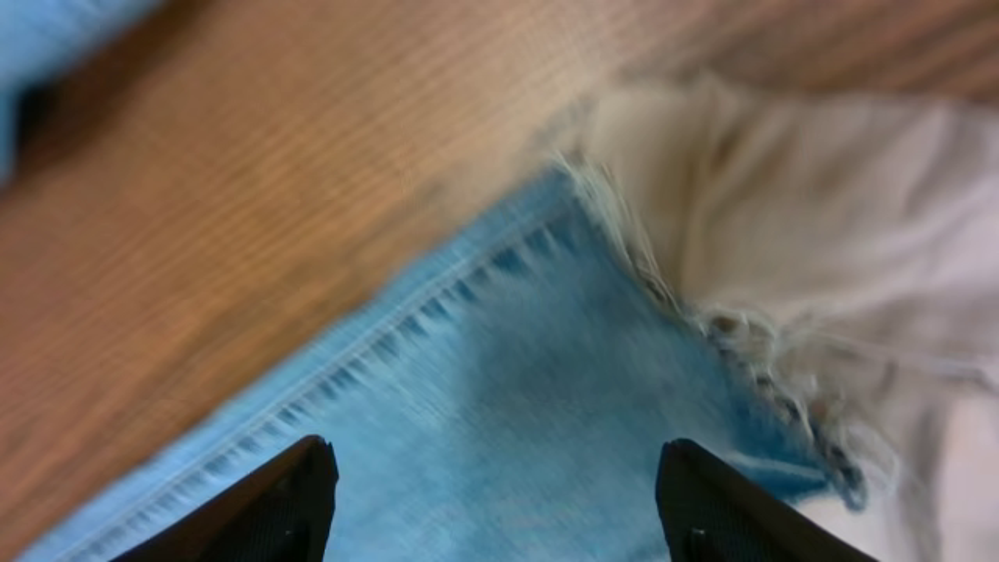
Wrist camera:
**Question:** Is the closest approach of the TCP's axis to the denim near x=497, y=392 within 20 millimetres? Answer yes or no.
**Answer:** no

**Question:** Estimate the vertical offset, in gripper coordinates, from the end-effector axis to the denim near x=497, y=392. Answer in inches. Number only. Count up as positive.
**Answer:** -1.6

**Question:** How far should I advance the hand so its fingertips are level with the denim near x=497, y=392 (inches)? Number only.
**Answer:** 2.9

